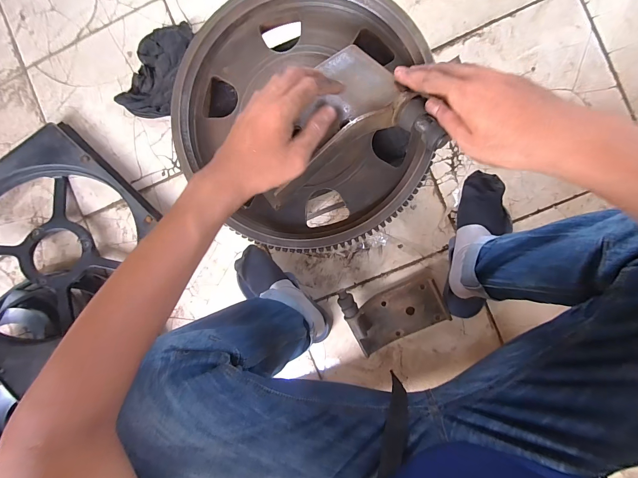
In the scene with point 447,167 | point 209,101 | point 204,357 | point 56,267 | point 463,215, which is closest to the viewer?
point 204,357

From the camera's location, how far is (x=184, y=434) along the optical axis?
25.4cm

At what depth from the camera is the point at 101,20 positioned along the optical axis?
75.1 centimetres

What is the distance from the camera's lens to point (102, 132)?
2.476 feet

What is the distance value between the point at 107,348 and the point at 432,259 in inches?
23.82

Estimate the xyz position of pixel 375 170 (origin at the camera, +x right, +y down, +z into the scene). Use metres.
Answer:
(0.069, -0.083, 0.374)

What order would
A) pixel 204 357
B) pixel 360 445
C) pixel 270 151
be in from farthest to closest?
pixel 360 445 → pixel 204 357 → pixel 270 151

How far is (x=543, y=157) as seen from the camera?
23.2 cm

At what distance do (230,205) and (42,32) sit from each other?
92.0 centimetres

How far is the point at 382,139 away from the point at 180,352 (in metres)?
0.337

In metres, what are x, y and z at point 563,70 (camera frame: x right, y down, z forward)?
(0.501, -0.344, 0.633)

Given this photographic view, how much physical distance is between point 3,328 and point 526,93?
1.143 meters

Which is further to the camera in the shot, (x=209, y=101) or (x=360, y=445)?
(x=209, y=101)

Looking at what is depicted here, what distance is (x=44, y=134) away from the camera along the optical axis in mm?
723

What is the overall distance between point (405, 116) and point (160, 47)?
2.169ft

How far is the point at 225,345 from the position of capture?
1.116ft

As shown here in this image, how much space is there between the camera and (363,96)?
0.334 m

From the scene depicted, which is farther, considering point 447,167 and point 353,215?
point 447,167

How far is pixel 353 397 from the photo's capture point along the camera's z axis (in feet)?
1.312

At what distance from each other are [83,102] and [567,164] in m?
0.971

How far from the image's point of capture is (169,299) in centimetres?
26.7

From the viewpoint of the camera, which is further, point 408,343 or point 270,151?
point 408,343

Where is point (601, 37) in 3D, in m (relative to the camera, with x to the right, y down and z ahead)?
(0.568, -0.406, 0.623)
